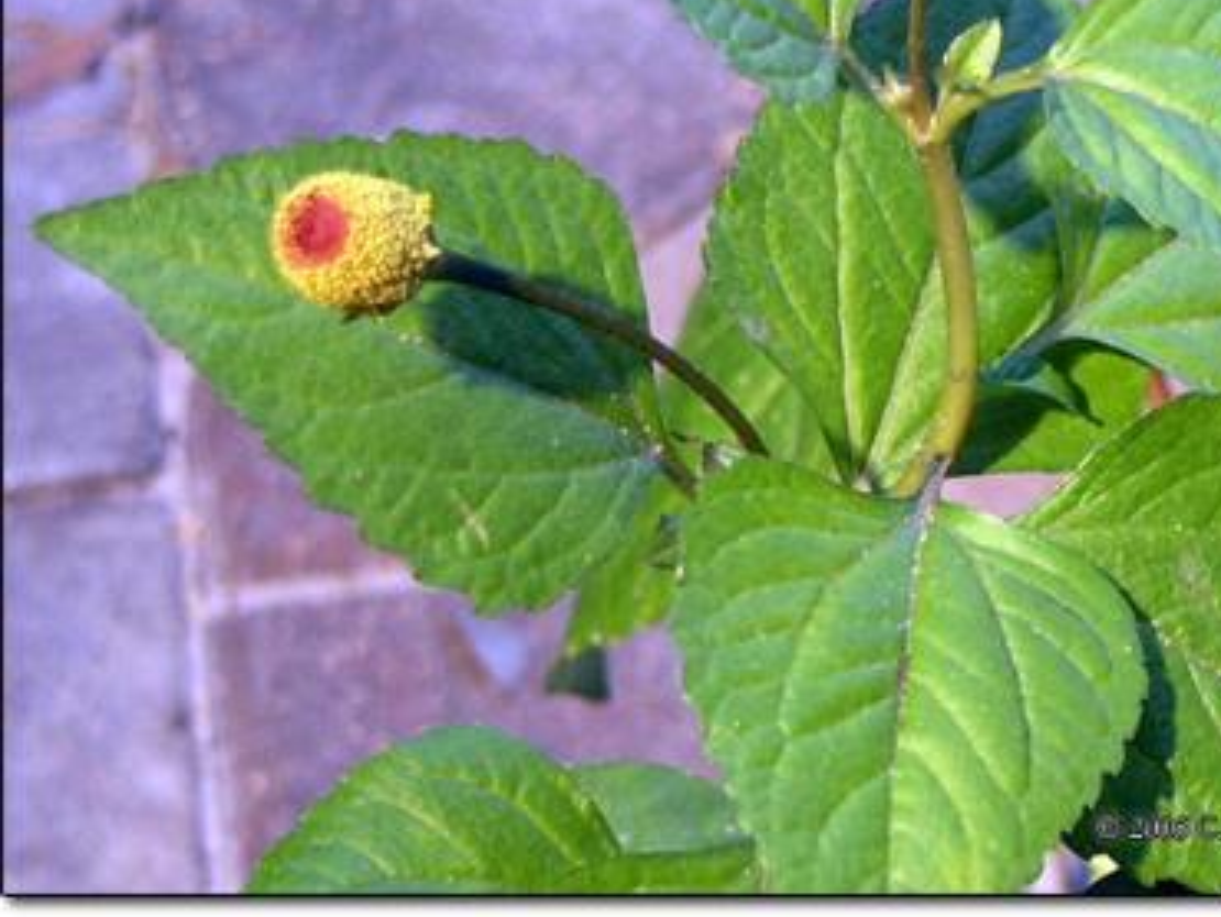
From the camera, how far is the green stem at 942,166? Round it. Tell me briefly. Approximately 18 inches.
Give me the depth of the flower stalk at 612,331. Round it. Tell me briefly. About 19 inches from the camera.
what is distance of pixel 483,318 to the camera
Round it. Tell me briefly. 20 inches from the camera.
